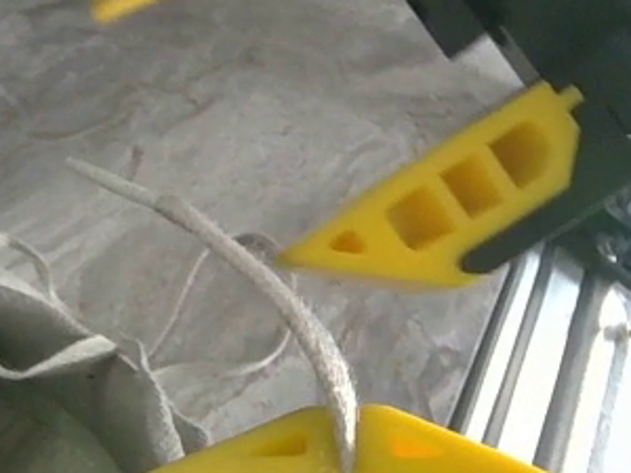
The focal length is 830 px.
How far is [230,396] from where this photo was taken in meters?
0.37

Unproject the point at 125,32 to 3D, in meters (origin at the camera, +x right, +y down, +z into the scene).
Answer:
(-0.101, -0.109, 0.433)

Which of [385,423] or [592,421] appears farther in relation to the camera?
[592,421]

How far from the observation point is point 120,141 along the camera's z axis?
0.40m

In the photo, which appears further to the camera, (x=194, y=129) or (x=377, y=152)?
(x=377, y=152)

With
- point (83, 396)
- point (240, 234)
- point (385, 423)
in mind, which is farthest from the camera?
point (240, 234)

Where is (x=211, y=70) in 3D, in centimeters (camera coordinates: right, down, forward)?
(-5.7, -9.1, 44.7)

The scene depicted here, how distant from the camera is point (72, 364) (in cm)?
24.5

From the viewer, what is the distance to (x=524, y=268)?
48.2cm

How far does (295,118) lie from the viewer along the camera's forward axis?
0.46 meters

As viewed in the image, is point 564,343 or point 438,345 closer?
point 438,345

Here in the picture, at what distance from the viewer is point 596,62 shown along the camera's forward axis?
0.508 feet

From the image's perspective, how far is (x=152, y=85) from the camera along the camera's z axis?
0.42 m

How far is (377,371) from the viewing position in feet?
1.33

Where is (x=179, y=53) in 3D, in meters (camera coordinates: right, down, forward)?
(-0.074, -0.100, 0.442)

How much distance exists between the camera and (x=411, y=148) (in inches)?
19.16

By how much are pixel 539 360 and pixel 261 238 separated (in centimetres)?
16.9

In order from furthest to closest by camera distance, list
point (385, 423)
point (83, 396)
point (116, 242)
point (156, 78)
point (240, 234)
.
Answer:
point (156, 78), point (240, 234), point (116, 242), point (83, 396), point (385, 423)

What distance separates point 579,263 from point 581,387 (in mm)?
82

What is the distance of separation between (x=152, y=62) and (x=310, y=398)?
0.19m

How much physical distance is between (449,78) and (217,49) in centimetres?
16.1

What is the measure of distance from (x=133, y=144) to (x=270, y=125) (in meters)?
0.08
